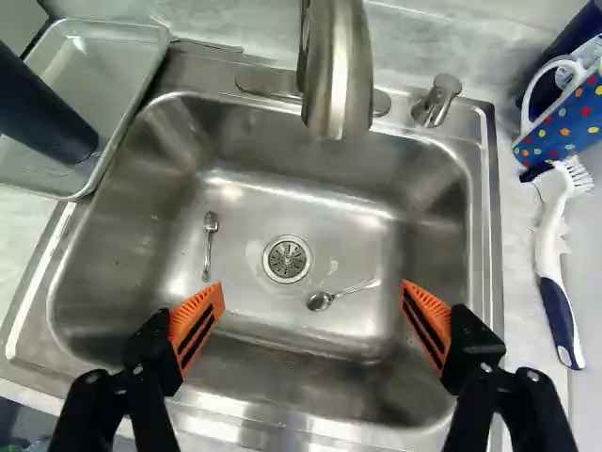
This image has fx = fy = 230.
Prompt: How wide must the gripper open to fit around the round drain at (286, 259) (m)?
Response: around 0.11 m

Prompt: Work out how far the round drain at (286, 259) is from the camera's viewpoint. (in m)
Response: around 0.51 m

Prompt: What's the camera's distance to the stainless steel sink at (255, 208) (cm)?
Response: around 53 cm

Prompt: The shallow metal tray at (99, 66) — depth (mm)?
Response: around 382 mm

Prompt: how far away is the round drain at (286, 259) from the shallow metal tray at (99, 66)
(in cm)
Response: around 49 cm

